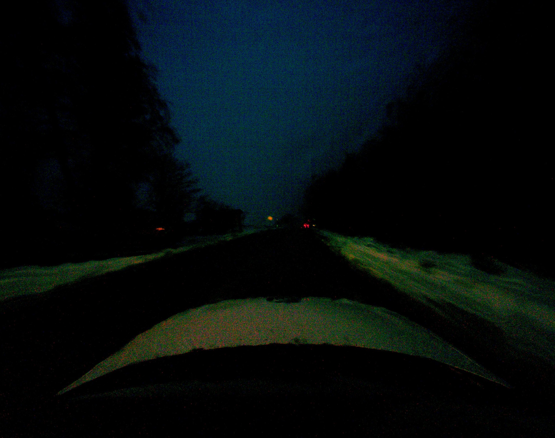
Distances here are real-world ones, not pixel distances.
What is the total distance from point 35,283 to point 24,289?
0.40 meters

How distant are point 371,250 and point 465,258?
3163mm

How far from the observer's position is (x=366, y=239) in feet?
40.6

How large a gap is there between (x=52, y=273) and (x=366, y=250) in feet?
35.0

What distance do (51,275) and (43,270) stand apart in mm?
1503

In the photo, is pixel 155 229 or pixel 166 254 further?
pixel 155 229

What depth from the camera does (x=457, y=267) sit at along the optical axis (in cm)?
506

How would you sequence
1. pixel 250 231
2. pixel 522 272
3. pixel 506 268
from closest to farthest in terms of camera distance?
1. pixel 522 272
2. pixel 506 268
3. pixel 250 231

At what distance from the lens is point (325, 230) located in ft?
75.2

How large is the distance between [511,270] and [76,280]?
1022 centimetres

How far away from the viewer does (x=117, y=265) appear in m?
6.90

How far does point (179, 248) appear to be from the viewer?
11.1 meters

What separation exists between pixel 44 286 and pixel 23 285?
465 millimetres

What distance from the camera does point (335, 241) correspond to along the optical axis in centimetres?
1209

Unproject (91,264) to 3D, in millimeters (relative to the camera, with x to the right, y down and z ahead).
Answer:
(-6474, 1583, 7085)

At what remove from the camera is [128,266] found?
6668mm

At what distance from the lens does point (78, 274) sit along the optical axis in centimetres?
570

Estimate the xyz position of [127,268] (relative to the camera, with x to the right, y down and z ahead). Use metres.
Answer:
(-4.80, 1.56, 6.47)

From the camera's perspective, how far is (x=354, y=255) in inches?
290

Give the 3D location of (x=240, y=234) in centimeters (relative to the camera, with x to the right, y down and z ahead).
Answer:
(-435, 175, 2219)

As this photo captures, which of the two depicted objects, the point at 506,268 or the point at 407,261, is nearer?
the point at 506,268

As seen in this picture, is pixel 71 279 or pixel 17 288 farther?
pixel 71 279

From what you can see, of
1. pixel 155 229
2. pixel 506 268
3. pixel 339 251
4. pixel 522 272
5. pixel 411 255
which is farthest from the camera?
pixel 155 229
